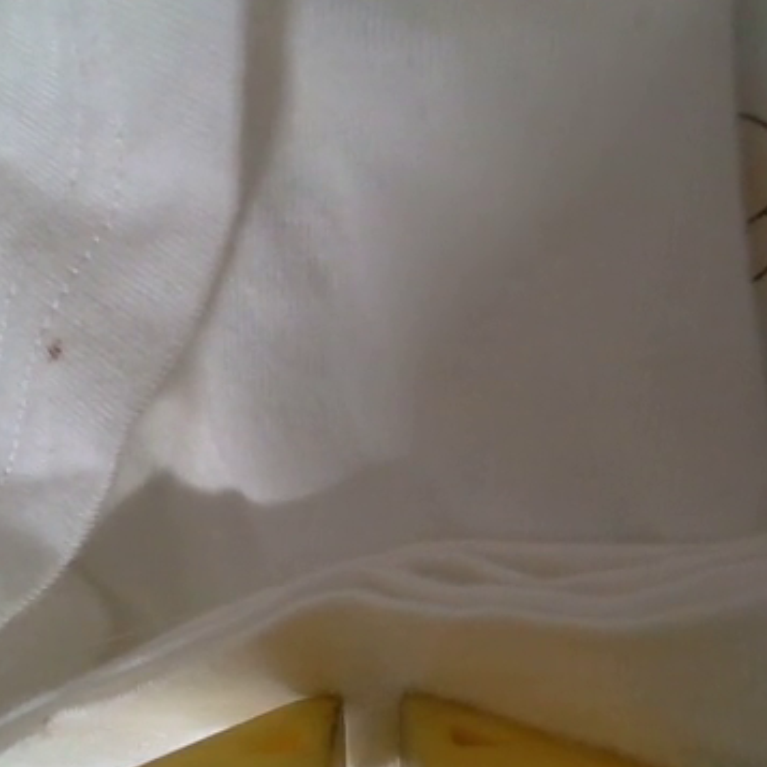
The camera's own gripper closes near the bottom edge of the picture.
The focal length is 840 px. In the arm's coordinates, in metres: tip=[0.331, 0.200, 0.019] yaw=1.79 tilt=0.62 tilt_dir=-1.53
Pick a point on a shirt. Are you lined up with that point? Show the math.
Shirt: pixel (488, 222)
Spot straight below the gripper: (373, 733)
Error right in the image ~ 0.011 m
Error up in the image ~ 0.056 m
Image right, in the arm's axes = (cos(yaw), sin(yaw)) = (cos(1.79), sin(1.79)) = (-0.217, 0.976)
Image up, in the arm's axes = (-sin(yaw), cos(yaw)) = (-0.976, -0.217)
Move = error right * image right + error up * image up = 0.011 * (-0.217, 0.976) + 0.056 * (-0.976, -0.217) = (-0.057, -0.001) m
New position = tip + move = (0.331, 0.200) + (-0.057, -0.001) = (0.274, 0.199) m
Length of the move = sqrt((-0.057)**2 + (-0.001)**2) = 0.057 m
Lined up (within 0.02 m)? 0.057 >= 0.02, so no
